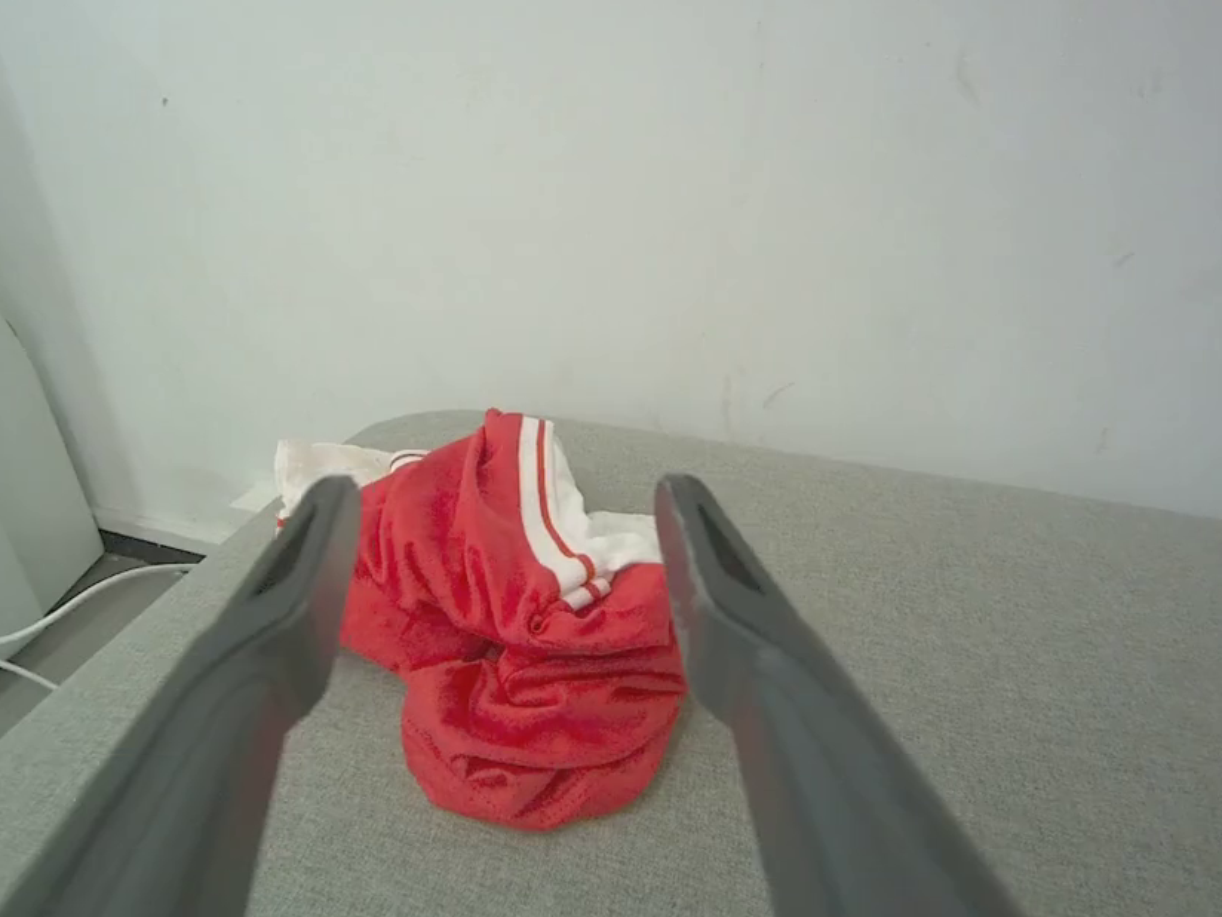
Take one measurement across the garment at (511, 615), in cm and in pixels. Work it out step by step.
Real size ≈ 17.1 cm
Edges: (443, 446), (591, 815)
Size in pixels = √((591 - 443)² + (815 - 446)²) = 398 px
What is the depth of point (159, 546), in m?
0.99
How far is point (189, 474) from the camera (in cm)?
88.5
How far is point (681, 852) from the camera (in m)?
0.23
